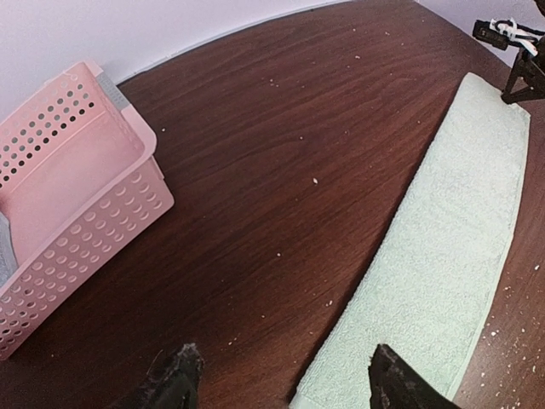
**Question:** From where the camera sits, does the surface at 105,336 lie nearer than the surface at 159,72? (Y/N)
**Answer:** Y

**Question:** Order the surface at 135,276 and the surface at 264,374 by distance to the camera: which is closest?
**Answer:** Should be the surface at 264,374.

**Question:** how far is it the surface at 438,80 to the surface at 176,209
Give it in inches.
**Answer:** Somewhere around 15.4 inches.

**Question:** Report the depth value at the surface at 438,80. Give it in inches.
**Answer:** About 13.6 inches from the camera.

**Question:** Give me the depth of the surface at 463,166. Give it in inches.
**Answer:** About 10.8 inches from the camera.

**Question:** Please report the distance between the lens and the surface at 176,209. Give it in inches.
**Answer:** The depth is 10.1 inches.

**Question:** What's the distance between the surface at 159,72 and the surface at 105,336 (inches)?
**Answer:** My estimate is 13.3 inches.

**Question:** What is the true 3D distance from the surface at 463,166 to the surface at 135,276 (inches)?
**Answer:** Looks like 13.9 inches.

